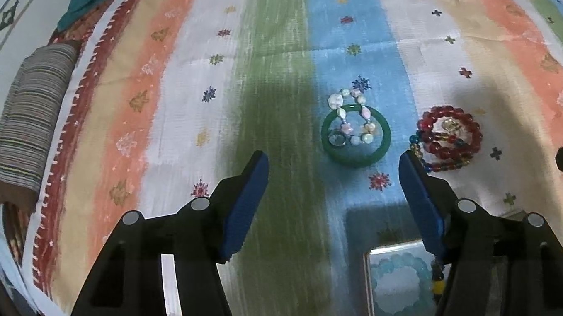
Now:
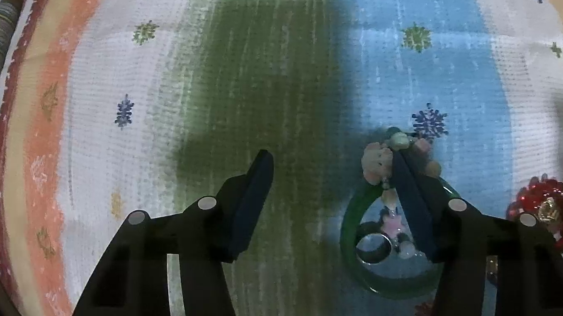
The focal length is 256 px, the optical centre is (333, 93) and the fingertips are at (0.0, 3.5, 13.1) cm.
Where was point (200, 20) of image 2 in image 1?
[245, 53]
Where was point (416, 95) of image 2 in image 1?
[352, 73]
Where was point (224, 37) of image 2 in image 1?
[259, 60]
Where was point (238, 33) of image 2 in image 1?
[266, 58]
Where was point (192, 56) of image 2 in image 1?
[245, 69]
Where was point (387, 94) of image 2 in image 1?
[339, 74]
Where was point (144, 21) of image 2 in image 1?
[213, 54]
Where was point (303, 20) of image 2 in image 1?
[297, 49]
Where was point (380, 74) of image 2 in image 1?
[335, 67]
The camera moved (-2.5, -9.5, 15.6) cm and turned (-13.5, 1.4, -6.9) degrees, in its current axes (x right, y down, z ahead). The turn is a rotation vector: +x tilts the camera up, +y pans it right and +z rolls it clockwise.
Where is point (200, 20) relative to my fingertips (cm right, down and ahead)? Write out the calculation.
In image 1: (245, 53)
Lens distortion: too large to triangulate
Estimated depth ≈ 14.9 cm
Right of the camera ≈ -8.9 cm
Down from the camera ≈ -4.9 cm
From the fingertips = (right, down, depth) - fingertips = (-8.9, -4.9, 14.9) - (0.0, 3.5, 13.1) = (-8.9, -8.4, 1.8) cm
Between the fingers? no
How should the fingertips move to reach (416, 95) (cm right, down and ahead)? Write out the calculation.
In image 1: (352, 73)
Lens distortion: small
With the camera's turn undone = (352, 73) rotated by (13.5, -1.4, 6.9) degrees = (353, 12)
Parallax in y = 12 - 95 = -83 px
Pixels from centre = 12 - 93 = -81 px
Depth = (focal length * move down - pixels from centre * move ahead) / parallax = (256 * (-9.5) - (-81) * 15.6) / (-83) = (-2432 - (-1263.6)) / (-83) = -1168.4 / (-83) = 14.1 cm
Right of the camera ≈ 4.7 cm
Down from the camera ≈ 0.2 cm
From the fingertips = (right, down, depth) - fingertips = (4.7, 0.2, 14.1) - (0.0, 3.5, 13.1) = (4.7, -3.3, 1.0) cm
Between the fingers? no
